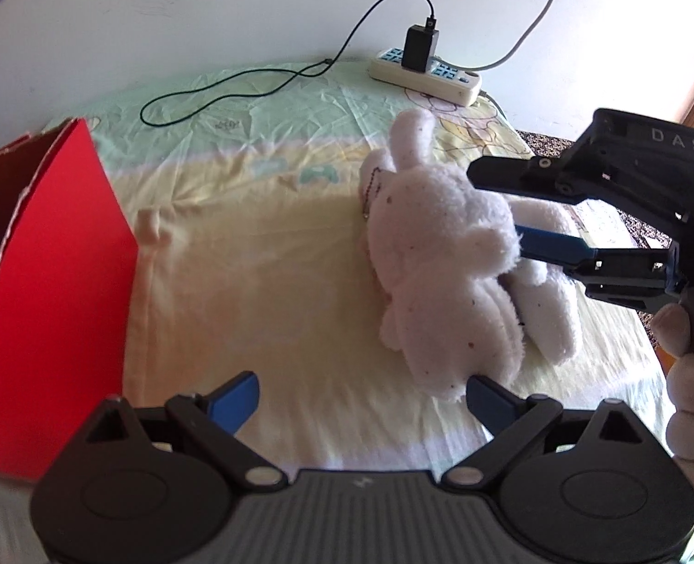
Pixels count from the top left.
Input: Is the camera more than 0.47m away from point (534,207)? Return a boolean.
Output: False
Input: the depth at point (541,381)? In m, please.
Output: 0.211m.
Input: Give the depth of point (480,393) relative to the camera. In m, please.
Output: 0.119m.
